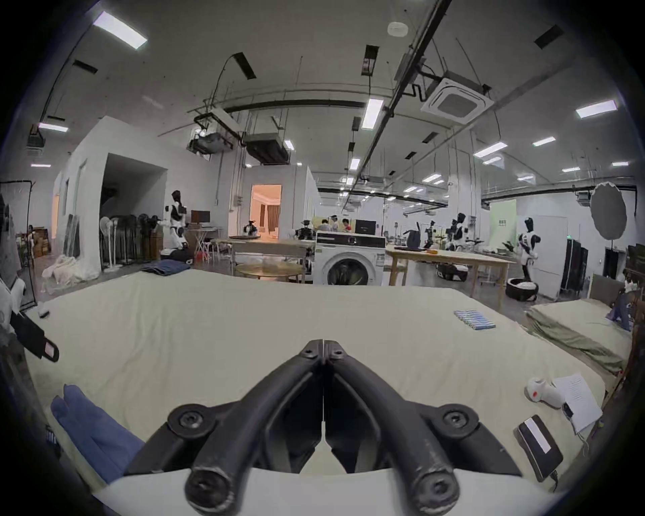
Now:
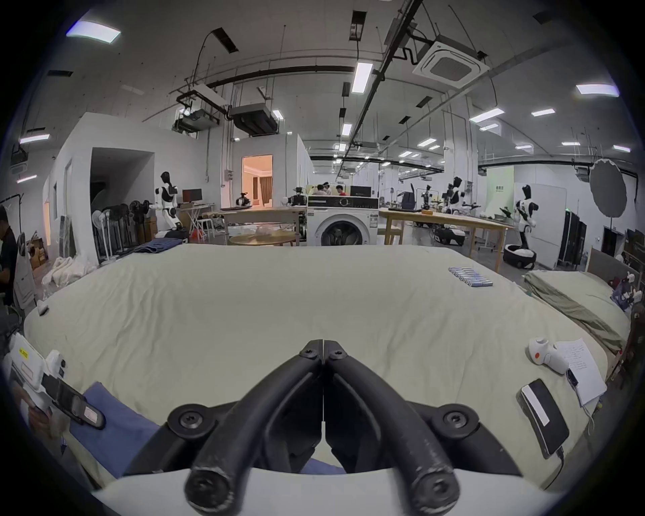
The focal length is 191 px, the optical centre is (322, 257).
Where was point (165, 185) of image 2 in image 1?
[175, 204]
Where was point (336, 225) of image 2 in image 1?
[343, 262]
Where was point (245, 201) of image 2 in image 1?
[252, 228]
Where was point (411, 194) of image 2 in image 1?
[417, 232]
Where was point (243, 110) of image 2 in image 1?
[256, 138]
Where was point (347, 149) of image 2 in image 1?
[354, 183]
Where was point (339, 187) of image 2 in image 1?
[345, 221]
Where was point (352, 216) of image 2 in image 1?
[359, 254]
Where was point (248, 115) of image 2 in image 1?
[261, 143]
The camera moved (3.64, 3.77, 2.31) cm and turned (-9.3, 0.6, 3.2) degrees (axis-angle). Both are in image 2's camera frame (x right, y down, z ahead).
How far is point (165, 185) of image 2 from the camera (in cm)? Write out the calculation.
Same point in image 1: (175, 204)
Lens distortion: too large to triangulate
Depth ≈ 277.0 cm
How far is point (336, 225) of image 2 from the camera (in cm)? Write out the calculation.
Same point in image 1: (343, 262)
Lens distortion: small
Corrected for the turn = (343, 262) rotated by (9.3, -0.6, -3.2) degrees = (341, 230)
Disparity in x = 341 - 336 = 5 px, too small to triangulate
Depth ≈ 158.8 cm
